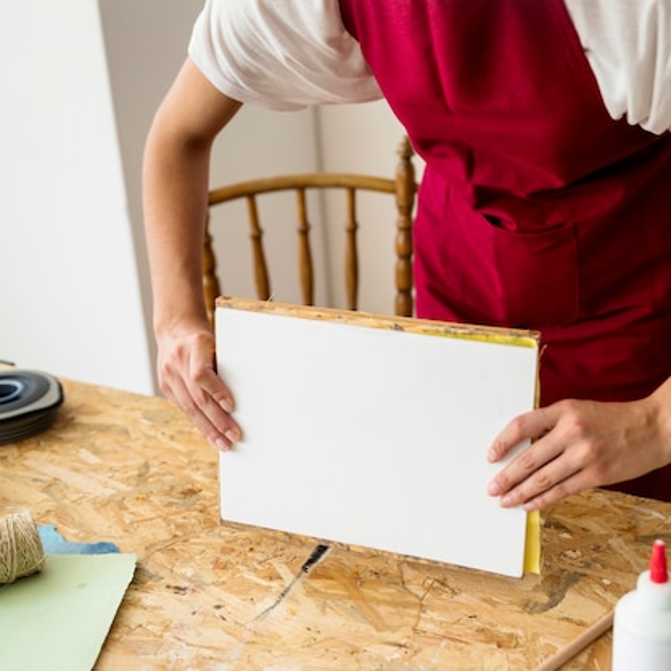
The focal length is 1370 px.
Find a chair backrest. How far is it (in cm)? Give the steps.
Location: (304, 227)
Edges: (203, 245), (411, 218)
Apparent span = sqrt((411 - 203)**2 + (245 - 218)**2) = 210 px
Real span ~ 30.7 cm
Depth = focal length * real span / apparent span = 1370 * 30.7 / 210 = 200.3 cm
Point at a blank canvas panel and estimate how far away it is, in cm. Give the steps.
Location: (374, 432)
Edges: (219, 370), (525, 515)
Apparent span = sqrt((525 - 219)**2 + (515 - 370)**2) = 339 px
Real span ~ 33.1 cm
Depth = focal length * real span / apparent span = 1370 * 33.1 / 339 = 133.8 cm
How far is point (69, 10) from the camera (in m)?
2.124
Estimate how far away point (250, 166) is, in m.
2.538
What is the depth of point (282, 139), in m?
2.603
